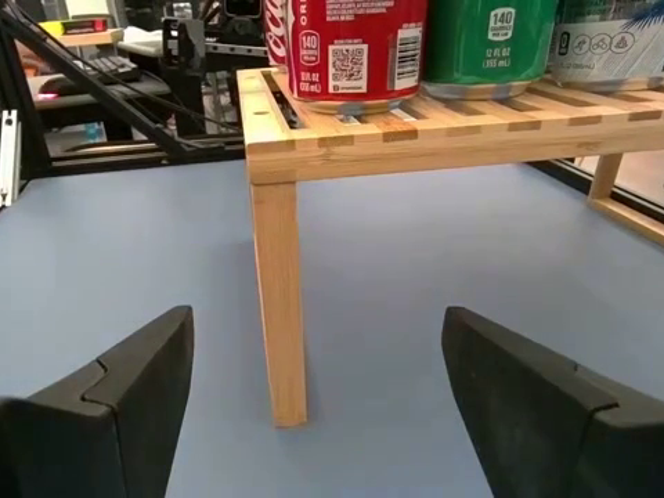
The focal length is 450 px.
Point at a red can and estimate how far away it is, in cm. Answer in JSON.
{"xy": [354, 36], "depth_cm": 18.9}
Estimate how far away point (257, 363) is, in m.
0.31
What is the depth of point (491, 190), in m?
0.56
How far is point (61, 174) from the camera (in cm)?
74.5
